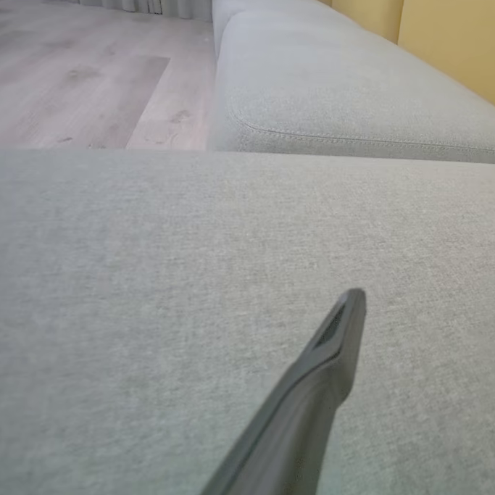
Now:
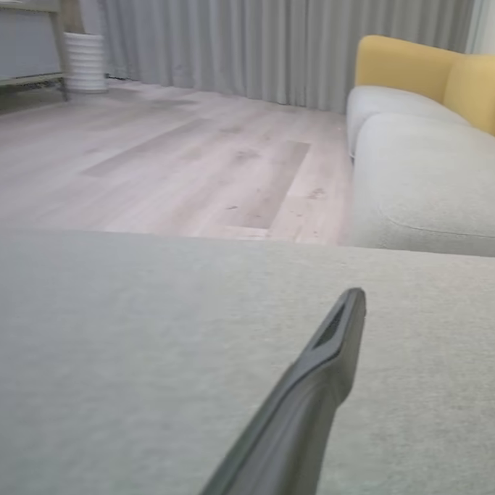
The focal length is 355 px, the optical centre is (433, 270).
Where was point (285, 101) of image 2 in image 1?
[134, 7]
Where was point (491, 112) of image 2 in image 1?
[383, 13]
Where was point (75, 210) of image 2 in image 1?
out of view
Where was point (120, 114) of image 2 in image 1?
out of view
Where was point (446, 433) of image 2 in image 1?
[254, 362]
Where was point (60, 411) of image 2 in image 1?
out of view
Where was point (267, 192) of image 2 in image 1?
[114, 118]
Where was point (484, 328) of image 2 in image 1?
[336, 226]
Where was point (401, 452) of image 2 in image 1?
[172, 399]
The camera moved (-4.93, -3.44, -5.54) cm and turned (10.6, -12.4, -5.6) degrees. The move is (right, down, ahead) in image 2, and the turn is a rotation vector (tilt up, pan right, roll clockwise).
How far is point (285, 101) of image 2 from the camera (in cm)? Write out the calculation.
In image 1: (134, 7)
Lens distortion: too large to triangulate
Depth by eye ~ 317.3 cm
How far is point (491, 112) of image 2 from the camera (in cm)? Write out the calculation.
In image 1: (383, 13)
Lens distortion: too large to triangulate
Depth by eye ~ 162.8 cm
